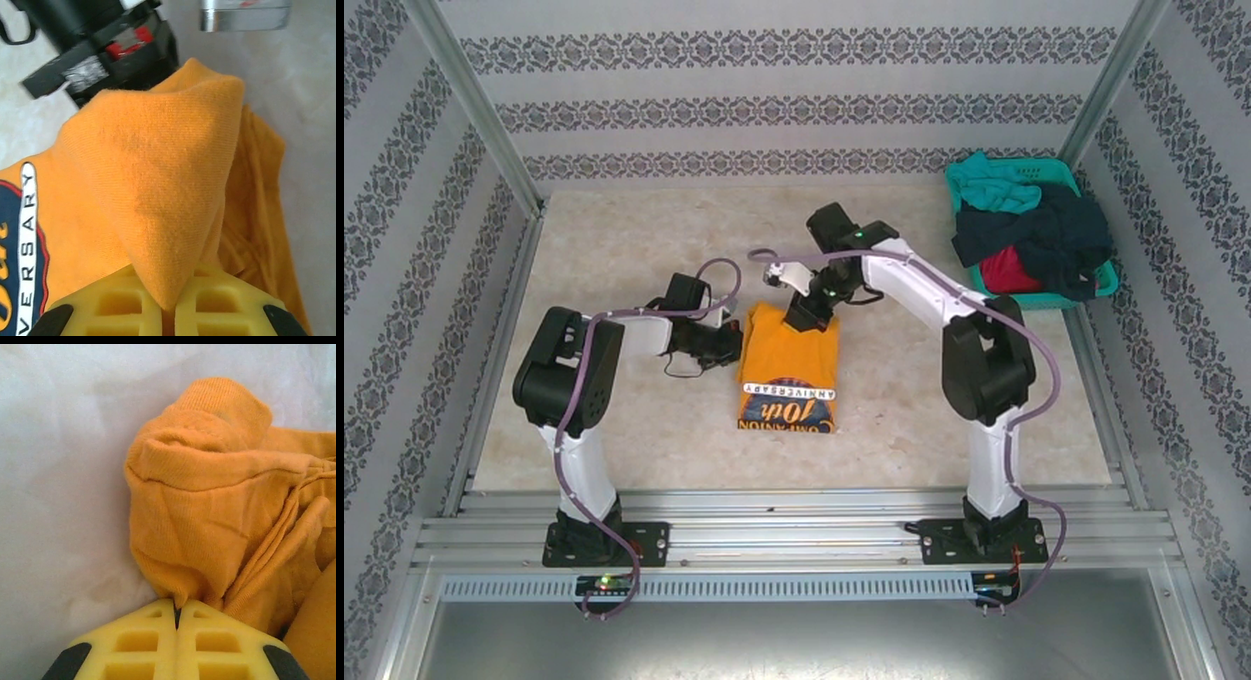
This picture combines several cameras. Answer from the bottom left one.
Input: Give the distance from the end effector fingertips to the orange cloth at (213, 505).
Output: roughly 4.4cm
